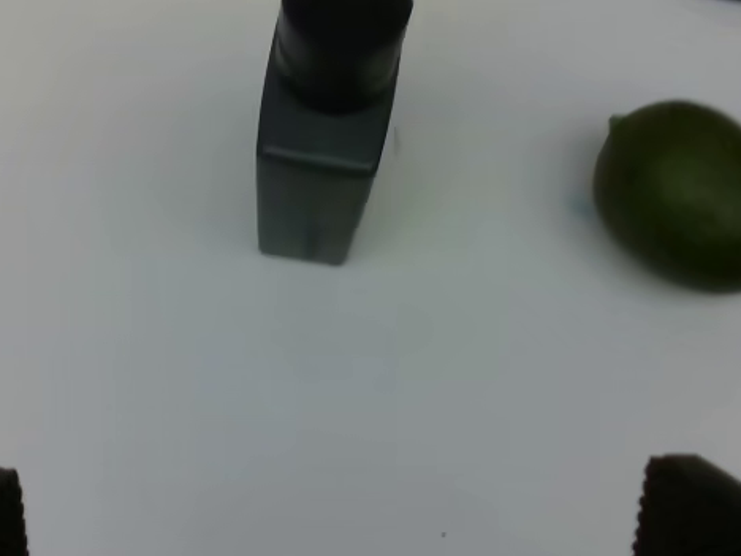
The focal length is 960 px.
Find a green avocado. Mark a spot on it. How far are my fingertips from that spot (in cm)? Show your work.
Where the fingertips would meet: pixel (331, 493), depth ≈ 12.4 cm
Green avocado: pixel (695, 197), depth ≈ 31.5 cm
Forward = object depth − fingertip depth = 31.5 − 12.4 = 19.1 cm
Right of the fingertips ≈ 12.4 cm
Down from the fingertips ≈ -5.0 cm
Distance = √(forward² + right² + down²) = √(19.1² + 12.4² + (-5.0)²) = 23.3 cm
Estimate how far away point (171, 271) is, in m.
0.354
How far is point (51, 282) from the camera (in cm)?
35.1
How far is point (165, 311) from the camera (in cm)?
35.0
